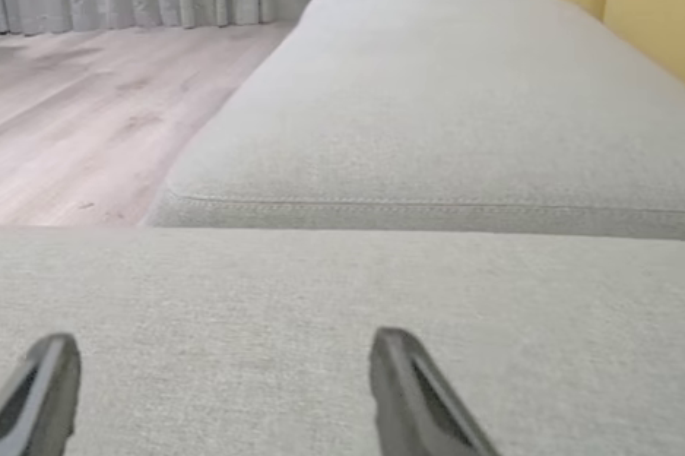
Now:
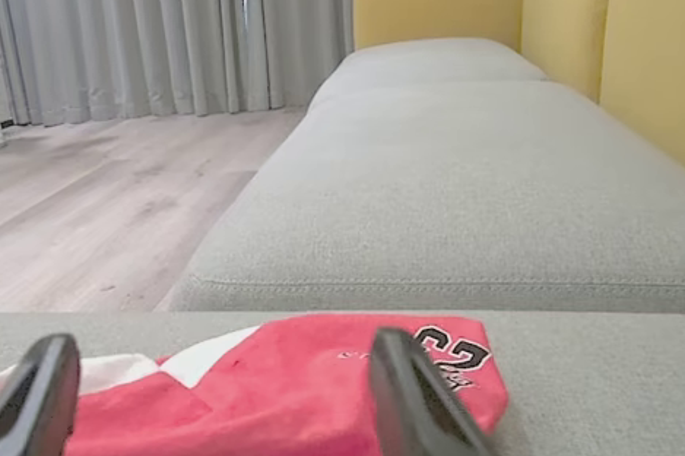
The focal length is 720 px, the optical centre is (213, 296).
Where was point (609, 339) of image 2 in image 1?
[612, 265]
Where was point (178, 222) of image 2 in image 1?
[161, 139]
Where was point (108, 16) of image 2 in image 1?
out of view
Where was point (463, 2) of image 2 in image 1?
out of view
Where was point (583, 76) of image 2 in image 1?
out of view
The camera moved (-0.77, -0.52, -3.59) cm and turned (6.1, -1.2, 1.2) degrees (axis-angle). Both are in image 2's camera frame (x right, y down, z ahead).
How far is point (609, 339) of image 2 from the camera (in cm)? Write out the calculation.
Same point in image 1: (612, 265)
Lens distortion: small
Without the rotation = (612, 265) rotated by (-6.1, 1.2, -1.2) degrees = (632, 333)
Shift in x = 632 - 609 = 23 px
Pixels from centre = 632 - 213 = 419 px
Depth = (focal length · move right - pixels from centre · move ahead) / shift = (720 · (-0.77) - 419 · (-3.59)) / 23 = (-554.4 - (-1504.21)) / 23 = 949.81 / 23 = 41.3 cm
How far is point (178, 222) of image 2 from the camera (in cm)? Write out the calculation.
Same point in image 1: (161, 139)
Lens distortion: small
Without the rotation = (161, 139) rotated by (-6.1, 1.2, -1.2) degrees = (174, 219)
Shift in x = 174 - 178 = -4 px, too small to triangulate
Depth by eye ≈ 204.0 cm
